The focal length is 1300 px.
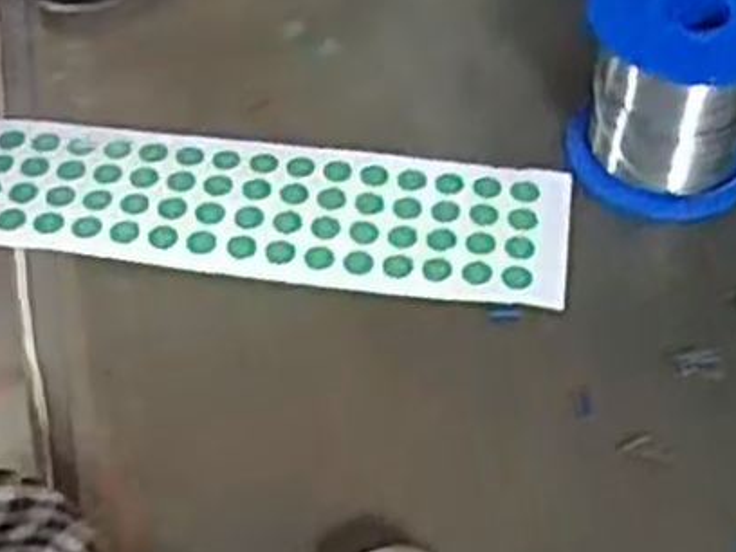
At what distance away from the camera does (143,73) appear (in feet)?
1.656

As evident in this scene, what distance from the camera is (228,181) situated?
43.6 cm

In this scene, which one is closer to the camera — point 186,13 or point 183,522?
point 183,522

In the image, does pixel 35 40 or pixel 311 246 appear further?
pixel 35 40

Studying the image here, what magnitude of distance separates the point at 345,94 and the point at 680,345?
162 millimetres

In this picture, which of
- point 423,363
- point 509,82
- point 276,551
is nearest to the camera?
point 276,551

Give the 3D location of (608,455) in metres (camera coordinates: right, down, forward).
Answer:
(0.069, 0.052, 0.373)

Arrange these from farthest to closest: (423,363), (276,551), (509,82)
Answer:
(509,82) → (423,363) → (276,551)

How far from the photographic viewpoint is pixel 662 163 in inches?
16.98

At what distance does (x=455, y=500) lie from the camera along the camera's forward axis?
36.6cm

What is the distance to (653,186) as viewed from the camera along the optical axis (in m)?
0.438

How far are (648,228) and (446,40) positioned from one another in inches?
4.58

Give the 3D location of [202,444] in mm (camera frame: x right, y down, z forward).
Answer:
(-49, 50, 381)

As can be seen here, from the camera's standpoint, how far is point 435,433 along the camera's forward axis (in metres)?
0.378

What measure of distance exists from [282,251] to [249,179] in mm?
31

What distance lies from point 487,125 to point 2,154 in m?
0.169

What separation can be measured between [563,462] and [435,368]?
1.91 inches

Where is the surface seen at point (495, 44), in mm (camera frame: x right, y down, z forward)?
(48, -87, 490)

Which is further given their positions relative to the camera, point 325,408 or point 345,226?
point 345,226

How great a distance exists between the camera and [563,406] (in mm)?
379

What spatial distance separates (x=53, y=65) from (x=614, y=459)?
27.0 cm

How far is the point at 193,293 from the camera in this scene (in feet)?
1.369

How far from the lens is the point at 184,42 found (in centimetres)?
50.4
